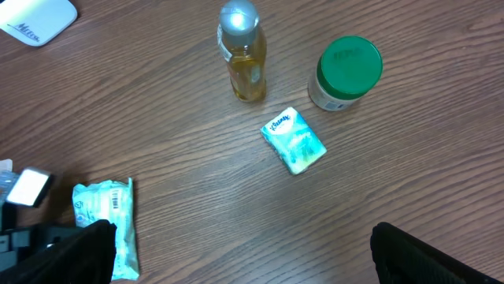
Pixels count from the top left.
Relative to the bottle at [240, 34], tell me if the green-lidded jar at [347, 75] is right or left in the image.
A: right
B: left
A
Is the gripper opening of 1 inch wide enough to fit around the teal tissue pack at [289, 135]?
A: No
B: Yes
A
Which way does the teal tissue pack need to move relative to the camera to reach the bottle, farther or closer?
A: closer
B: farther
A
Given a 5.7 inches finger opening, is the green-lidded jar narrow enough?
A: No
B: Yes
B
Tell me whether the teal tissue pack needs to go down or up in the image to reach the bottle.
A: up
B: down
A
